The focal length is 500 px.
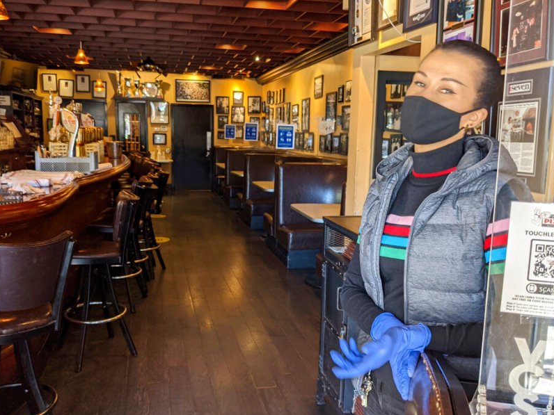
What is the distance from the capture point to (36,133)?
40.4 ft

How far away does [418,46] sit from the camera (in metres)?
4.12

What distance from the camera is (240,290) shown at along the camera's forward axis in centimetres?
505

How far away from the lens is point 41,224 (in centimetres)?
329

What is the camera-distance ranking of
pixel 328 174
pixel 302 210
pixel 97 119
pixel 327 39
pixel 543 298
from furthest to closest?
pixel 97 119 > pixel 327 39 > pixel 328 174 > pixel 302 210 > pixel 543 298

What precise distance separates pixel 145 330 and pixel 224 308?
2.55 ft

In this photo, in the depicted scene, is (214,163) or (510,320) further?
(214,163)

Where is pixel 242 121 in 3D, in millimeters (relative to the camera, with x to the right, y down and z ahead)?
(-962, -2386, 14073)

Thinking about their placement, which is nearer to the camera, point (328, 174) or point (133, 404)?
point (133, 404)

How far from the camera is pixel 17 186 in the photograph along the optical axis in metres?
3.34

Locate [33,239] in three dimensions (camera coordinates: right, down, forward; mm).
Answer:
(-1537, 202, 3155)

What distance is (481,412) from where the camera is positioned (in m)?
0.99

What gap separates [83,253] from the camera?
325cm

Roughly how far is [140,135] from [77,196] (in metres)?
9.63

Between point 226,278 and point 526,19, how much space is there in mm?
4764

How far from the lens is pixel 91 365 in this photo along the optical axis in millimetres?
3323

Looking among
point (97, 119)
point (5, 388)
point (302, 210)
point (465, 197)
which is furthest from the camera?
point (97, 119)

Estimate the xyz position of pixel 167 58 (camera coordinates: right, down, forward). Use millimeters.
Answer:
(-2385, -3254, 10966)

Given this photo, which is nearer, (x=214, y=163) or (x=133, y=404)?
(x=133, y=404)

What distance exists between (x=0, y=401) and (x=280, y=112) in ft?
32.3

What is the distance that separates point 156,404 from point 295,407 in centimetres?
80

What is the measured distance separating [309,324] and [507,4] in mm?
2867

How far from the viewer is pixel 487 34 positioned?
2193 millimetres
